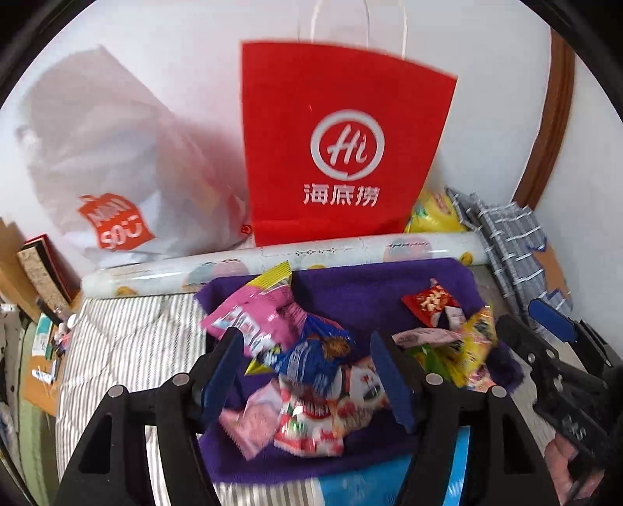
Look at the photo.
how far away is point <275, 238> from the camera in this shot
The depth is 32.0 centimetres.

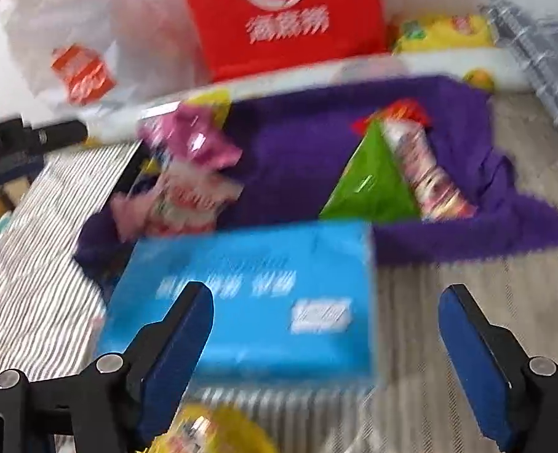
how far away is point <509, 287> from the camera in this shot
The depth is 21.0 centimetres.

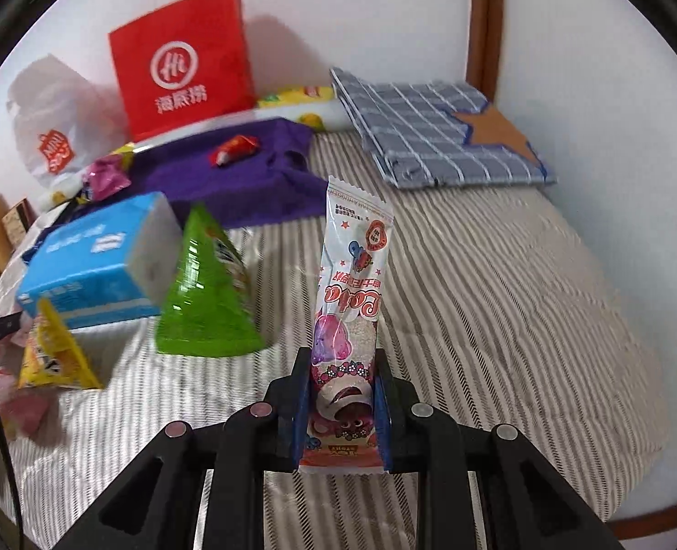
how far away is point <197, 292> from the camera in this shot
The depth is 13.6 centimetres.

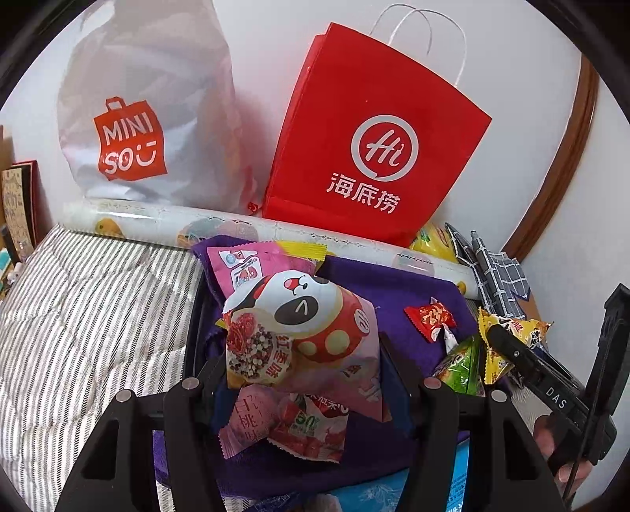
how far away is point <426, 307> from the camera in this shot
The depth is 27.6 centimetres.

